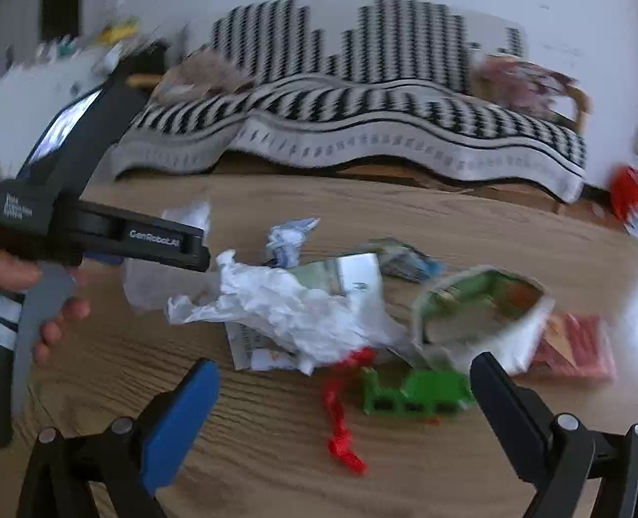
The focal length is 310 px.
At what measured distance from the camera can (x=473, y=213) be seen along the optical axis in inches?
13.07

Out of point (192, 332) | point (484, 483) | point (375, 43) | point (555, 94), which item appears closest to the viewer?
point (484, 483)

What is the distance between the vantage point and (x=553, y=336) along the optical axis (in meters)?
0.157

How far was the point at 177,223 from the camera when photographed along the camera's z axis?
0.517ft

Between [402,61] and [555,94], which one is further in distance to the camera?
[402,61]

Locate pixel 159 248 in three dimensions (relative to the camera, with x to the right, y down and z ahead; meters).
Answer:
(-0.086, -0.006, 0.151)

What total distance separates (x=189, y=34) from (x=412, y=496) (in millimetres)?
1758

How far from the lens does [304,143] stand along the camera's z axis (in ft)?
2.641

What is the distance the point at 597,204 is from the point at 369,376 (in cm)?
222.8

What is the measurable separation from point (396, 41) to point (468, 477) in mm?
1412

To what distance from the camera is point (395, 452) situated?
13.6 centimetres

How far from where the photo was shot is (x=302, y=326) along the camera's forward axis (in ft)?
0.492

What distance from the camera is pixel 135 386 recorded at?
0.170 m

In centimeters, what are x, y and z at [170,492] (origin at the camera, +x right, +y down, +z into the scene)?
(-8.4, 12.3, 11.7)

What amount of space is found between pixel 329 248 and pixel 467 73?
1246mm

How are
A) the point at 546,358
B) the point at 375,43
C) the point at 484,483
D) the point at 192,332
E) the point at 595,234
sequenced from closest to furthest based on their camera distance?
the point at 484,483, the point at 546,358, the point at 192,332, the point at 595,234, the point at 375,43

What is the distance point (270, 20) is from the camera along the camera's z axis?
108.7 cm

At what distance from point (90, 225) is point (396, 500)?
0.649 feet

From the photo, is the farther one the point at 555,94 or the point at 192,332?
the point at 555,94

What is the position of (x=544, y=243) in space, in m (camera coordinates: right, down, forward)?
(0.252, -0.021, 0.282)

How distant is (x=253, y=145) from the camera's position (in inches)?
32.02

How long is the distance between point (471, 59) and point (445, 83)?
0.581ft

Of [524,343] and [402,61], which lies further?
[402,61]
